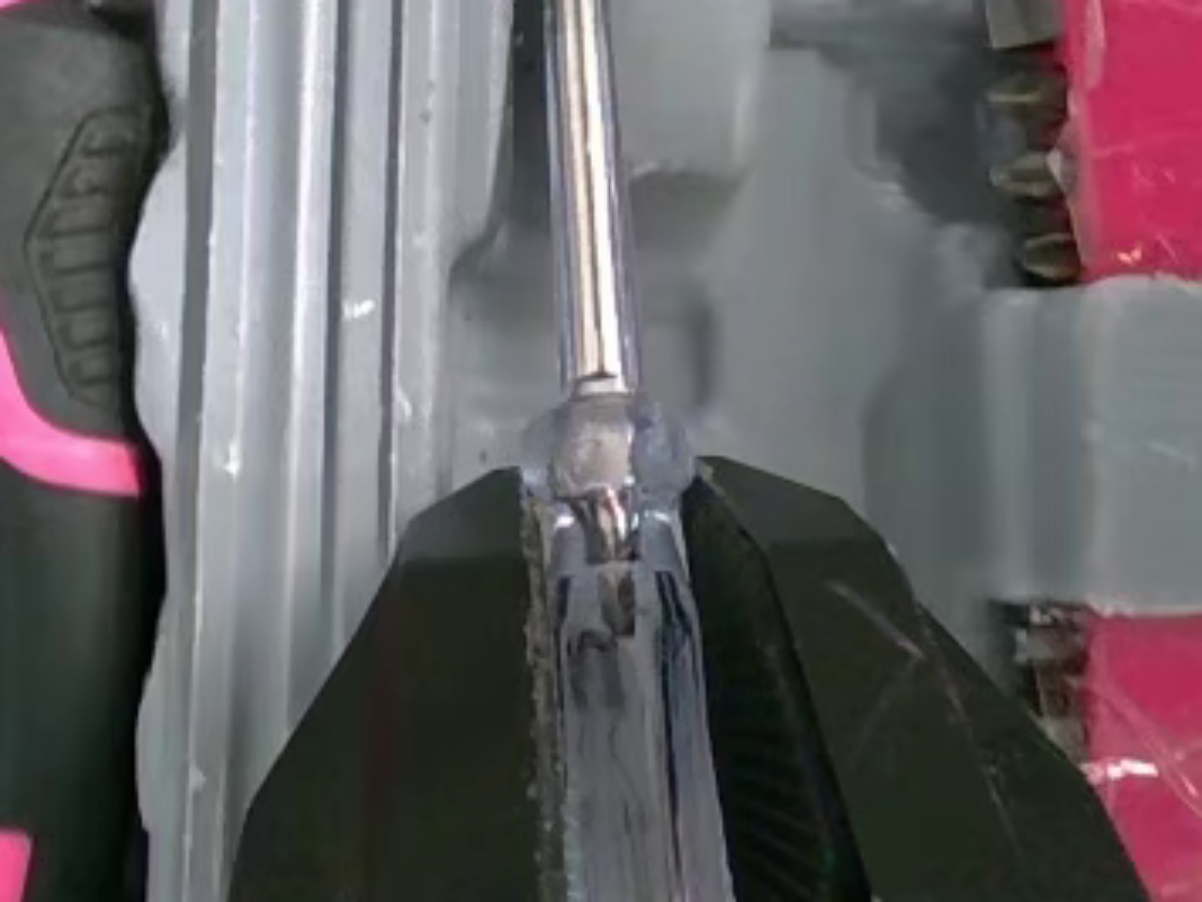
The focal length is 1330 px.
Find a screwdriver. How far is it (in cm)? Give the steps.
Location: (609, 451)
Opposite edges: (523, 477), (694, 459)
Size in pixels = √((694 - 523)² + (477 - 459)²) = 172 px
Actual size ≈ 1.2 cm
Depth = focal length × actual size / size in pixels = 1330 × 1.2 / 172 = 9.3 cm
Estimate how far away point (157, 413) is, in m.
0.106
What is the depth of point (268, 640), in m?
0.104
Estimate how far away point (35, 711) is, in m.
0.102
